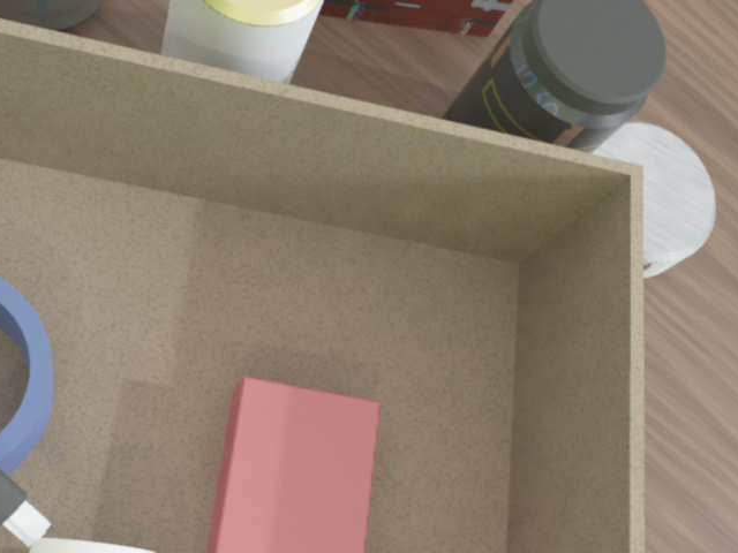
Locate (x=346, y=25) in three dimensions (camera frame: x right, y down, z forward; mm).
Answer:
(-13, -144, 571)

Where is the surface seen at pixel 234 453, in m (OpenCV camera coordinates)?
(-0.059, 0.078, 0.436)

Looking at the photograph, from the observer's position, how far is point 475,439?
0.51 m

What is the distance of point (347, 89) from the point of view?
21.94 inches

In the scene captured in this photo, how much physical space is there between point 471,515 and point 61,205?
25.3cm

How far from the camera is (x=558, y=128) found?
1.520 feet

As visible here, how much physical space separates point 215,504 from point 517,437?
0.16 metres

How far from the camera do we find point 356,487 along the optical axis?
447 mm

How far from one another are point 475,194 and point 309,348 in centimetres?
11.2

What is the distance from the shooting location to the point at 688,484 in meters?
0.54

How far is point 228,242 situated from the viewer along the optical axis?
505 millimetres

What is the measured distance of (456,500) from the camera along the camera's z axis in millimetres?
495

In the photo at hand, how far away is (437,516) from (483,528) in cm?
2.4

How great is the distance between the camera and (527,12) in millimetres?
468

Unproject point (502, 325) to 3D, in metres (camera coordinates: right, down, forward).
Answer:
(0.071, 0.026, 0.533)

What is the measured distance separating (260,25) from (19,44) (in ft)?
0.32

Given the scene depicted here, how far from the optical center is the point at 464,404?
0.51 metres
